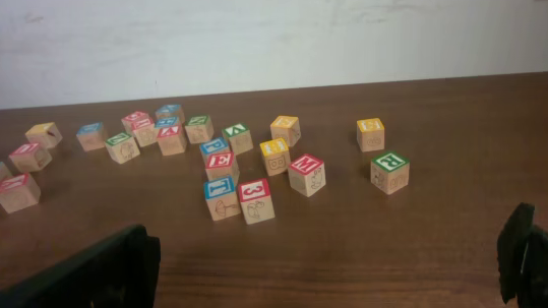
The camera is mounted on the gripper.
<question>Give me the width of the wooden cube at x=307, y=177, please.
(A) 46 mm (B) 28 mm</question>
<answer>(A) 46 mm</answer>
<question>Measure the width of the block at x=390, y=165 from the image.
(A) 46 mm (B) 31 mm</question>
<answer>(A) 46 mm</answer>
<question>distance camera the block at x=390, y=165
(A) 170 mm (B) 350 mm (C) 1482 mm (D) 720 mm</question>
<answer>(B) 350 mm</answer>
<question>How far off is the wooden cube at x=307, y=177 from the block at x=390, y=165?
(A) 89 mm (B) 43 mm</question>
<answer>(A) 89 mm</answer>
